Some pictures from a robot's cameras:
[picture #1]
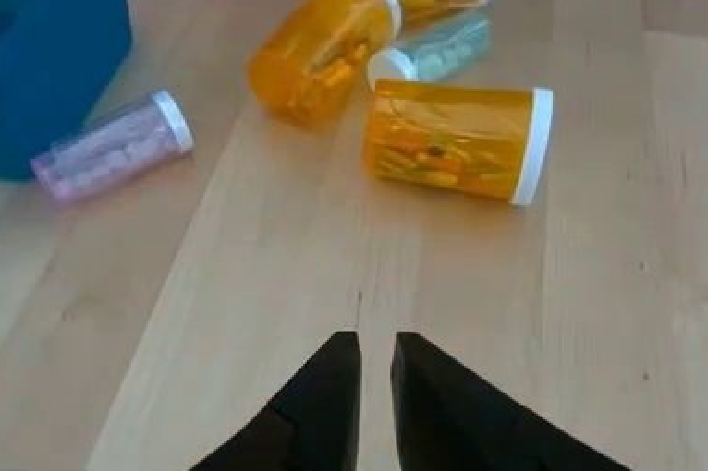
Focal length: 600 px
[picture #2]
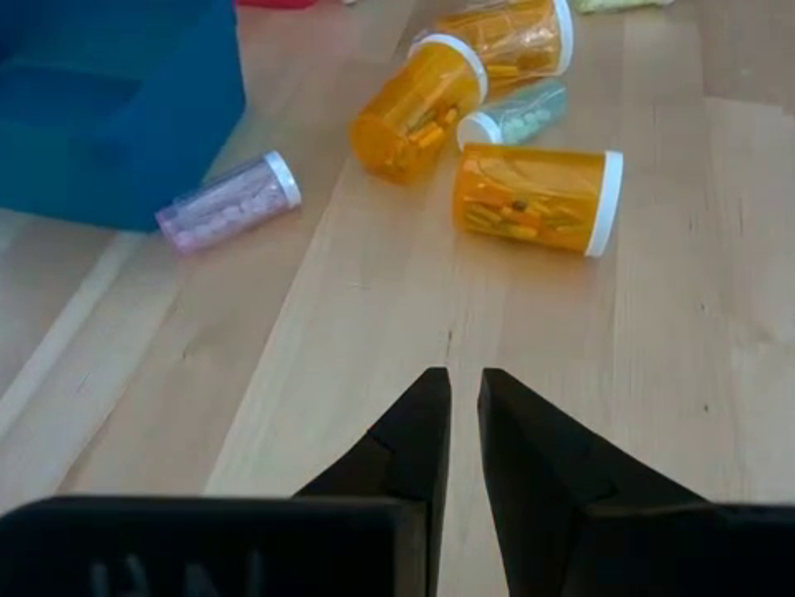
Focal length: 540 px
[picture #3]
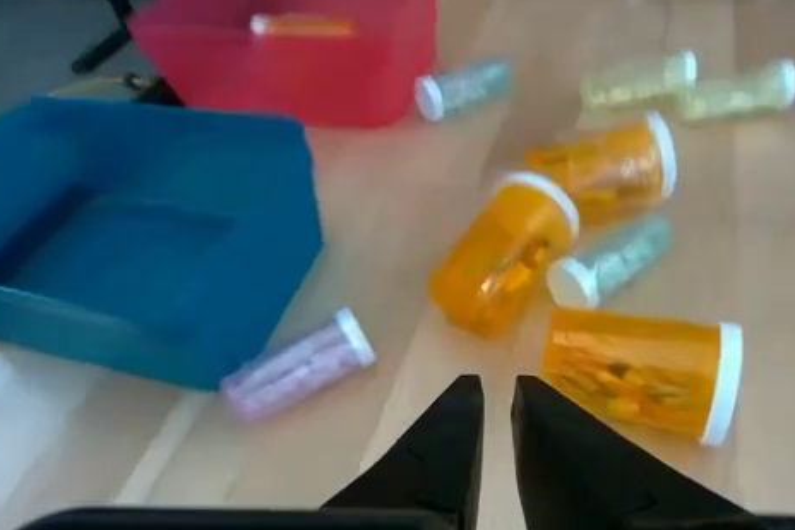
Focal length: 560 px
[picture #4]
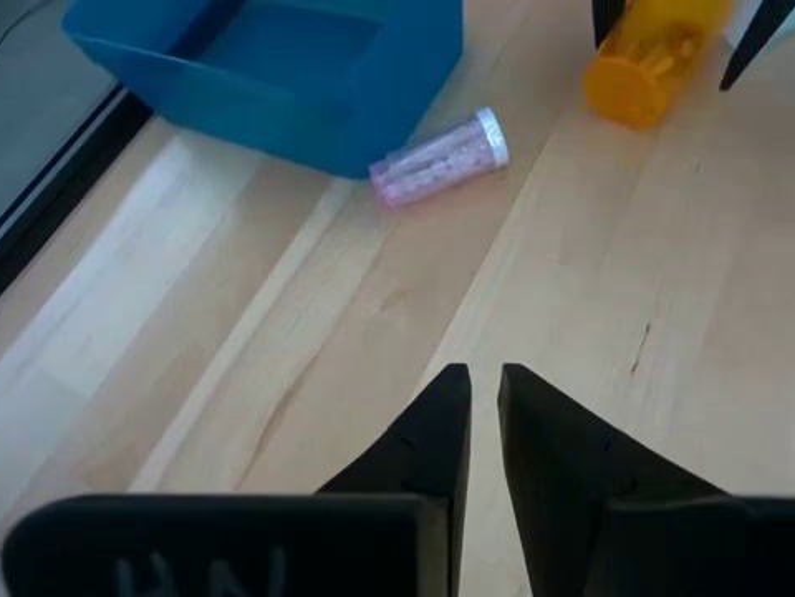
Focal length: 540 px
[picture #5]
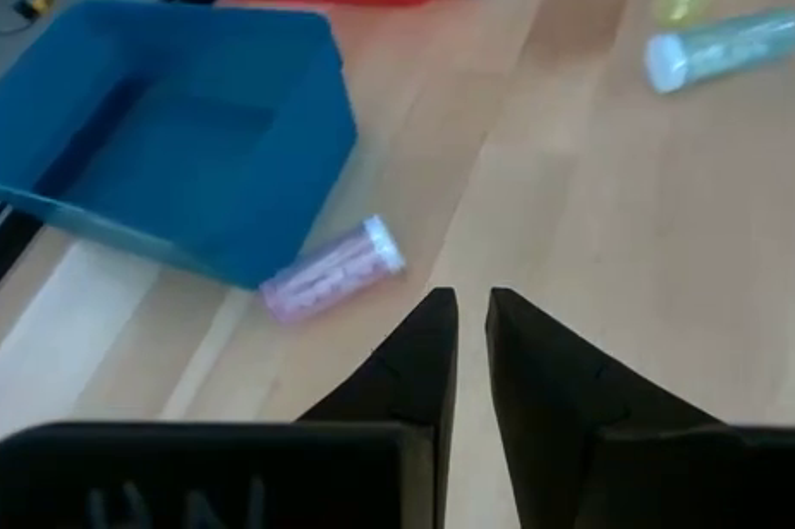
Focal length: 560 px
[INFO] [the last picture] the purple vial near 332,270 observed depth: 24.1 cm
